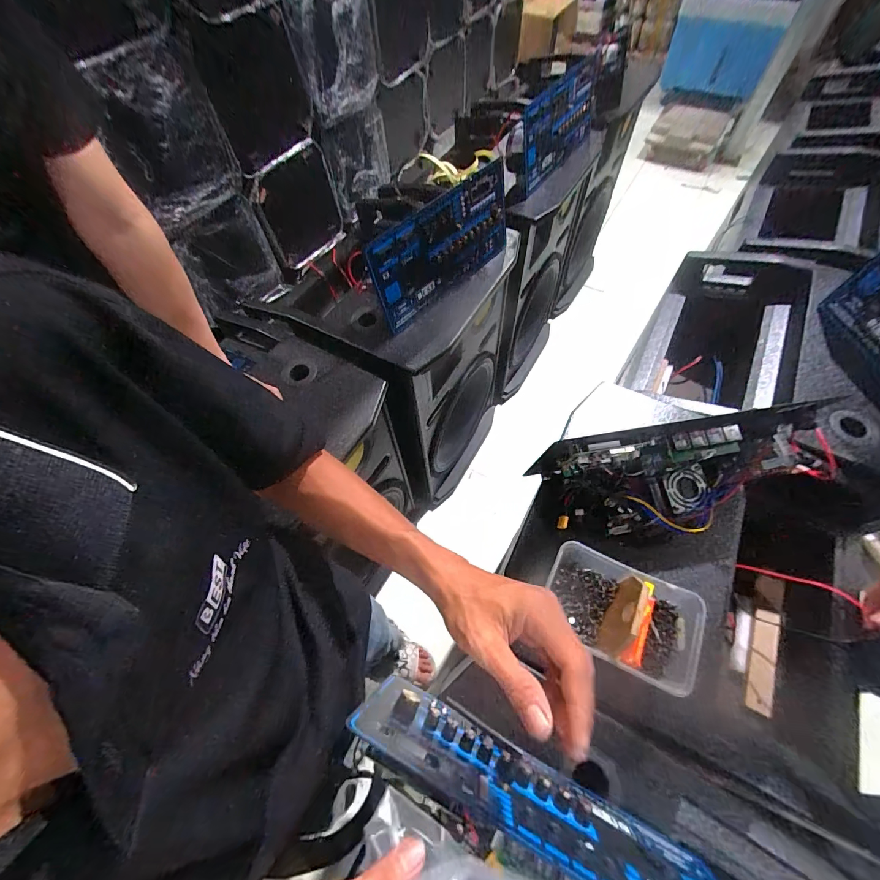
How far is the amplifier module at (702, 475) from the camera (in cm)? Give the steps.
Opposite edges: (526, 476), (819, 426)
Real span: about 40.6 cm
Span in pixels = sqrt((819 - 526)^2 + (476 - 426)^2) = 297 px
Focal length: about 380 px
Distance = focal length * real span / span in pixels = 380 * 40.6 / 297 = 51.9 cm
